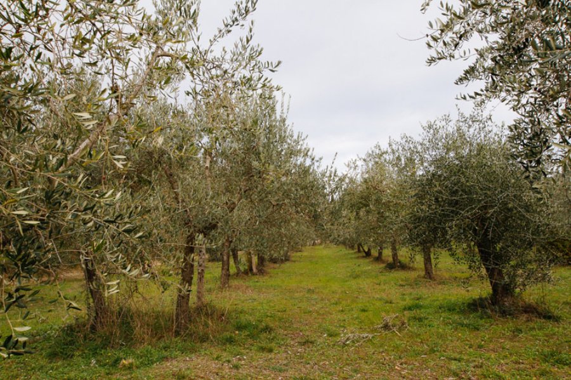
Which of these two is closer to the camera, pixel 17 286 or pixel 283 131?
pixel 17 286

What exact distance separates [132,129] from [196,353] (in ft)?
25.5

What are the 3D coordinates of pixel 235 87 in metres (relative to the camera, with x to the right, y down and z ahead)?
(-0.99, -2.01, 7.08)

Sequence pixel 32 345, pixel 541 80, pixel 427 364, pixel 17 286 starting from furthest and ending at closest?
pixel 32 345
pixel 427 364
pixel 541 80
pixel 17 286

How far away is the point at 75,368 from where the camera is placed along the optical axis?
28.1 ft

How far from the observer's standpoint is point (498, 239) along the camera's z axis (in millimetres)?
11469

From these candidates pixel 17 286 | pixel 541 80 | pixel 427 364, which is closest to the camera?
pixel 17 286

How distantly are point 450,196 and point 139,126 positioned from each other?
10351 millimetres

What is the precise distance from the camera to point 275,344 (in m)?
10.5

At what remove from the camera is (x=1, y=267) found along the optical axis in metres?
3.28

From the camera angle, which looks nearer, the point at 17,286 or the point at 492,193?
the point at 17,286

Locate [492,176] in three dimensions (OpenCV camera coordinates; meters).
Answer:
(6.41, -0.43, 11.14)

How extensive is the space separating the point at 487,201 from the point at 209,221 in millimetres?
8333

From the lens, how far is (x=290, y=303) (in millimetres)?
16859

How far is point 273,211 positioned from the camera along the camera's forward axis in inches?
449

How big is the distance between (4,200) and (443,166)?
12.3 meters

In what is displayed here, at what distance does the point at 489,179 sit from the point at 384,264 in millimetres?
23719

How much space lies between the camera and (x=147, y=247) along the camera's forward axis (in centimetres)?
787

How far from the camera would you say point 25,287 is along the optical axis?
315 centimetres

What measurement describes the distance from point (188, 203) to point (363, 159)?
852 inches

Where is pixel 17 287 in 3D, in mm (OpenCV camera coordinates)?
(-2305, 835, 3086)

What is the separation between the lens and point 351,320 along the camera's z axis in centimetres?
1316

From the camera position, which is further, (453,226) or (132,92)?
(453,226)
